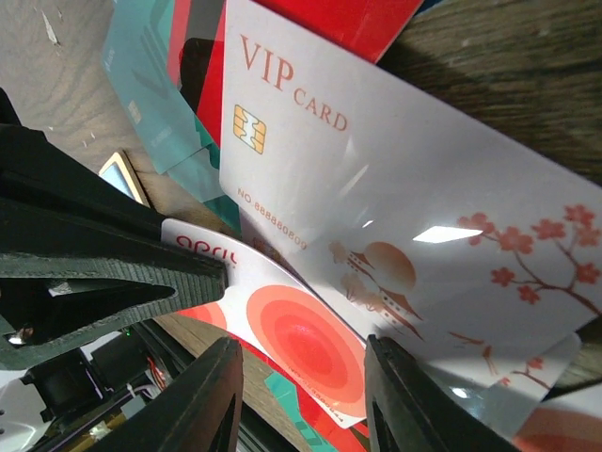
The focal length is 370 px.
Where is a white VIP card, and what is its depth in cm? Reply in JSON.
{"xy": [448, 240], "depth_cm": 6.5}
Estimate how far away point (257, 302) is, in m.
0.125
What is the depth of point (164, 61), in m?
0.115
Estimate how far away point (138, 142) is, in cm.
17.3
